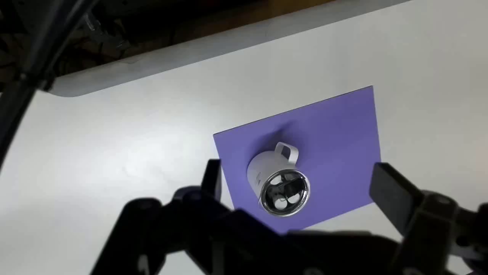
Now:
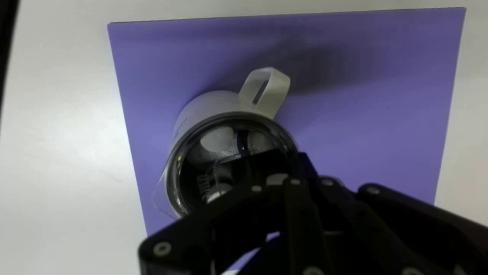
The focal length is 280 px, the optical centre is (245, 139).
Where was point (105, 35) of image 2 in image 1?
[212, 139]
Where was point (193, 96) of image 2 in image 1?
[253, 156]
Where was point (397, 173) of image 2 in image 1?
[359, 170]
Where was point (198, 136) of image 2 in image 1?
[270, 180]
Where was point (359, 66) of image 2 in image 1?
[328, 124]
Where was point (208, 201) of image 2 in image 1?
[276, 203]
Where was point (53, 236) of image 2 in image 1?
hidden
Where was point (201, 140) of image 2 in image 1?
[270, 182]
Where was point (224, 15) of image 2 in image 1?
[261, 119]
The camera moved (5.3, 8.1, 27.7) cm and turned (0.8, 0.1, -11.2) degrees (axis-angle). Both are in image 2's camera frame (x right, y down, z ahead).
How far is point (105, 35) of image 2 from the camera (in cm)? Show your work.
Same point in image 1: (212, 139)
Lens distortion: small
Corrected for the turn = (212, 139) rotated by (-0.8, -0.1, 11.2) degrees = (212, 136)
Shift in x = 212 - 105 = 107 px
Pixels from centre = 212 - 245 = -33 px
Depth = (focal length × move right - pixels from centre × move ahead) / shift = (280 × 5.3 - (-33) × 27.7) / 107 = (1484 - (-914.1)) / 107 = 2398.1 / 107 = 22.4 cm
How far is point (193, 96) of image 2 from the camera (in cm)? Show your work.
Same point in image 1: (253, 156)
Lens distortion: small
Corrected for the turn = (253, 156) rotated by (-0.8, -0.1, 11.2) degrees = (249, 161)
Shift in y = 161 - 96 = 65 px
Pixels from centre = 161 - 139 = 22 px
Depth = (focal length × move down - pixels from centre × move ahead) / shift = (280 × 8.1 - 22 × 27.7) / 65 = (2268 - 609.4) / 65 = 1658.6 / 65 = 25.5 cm
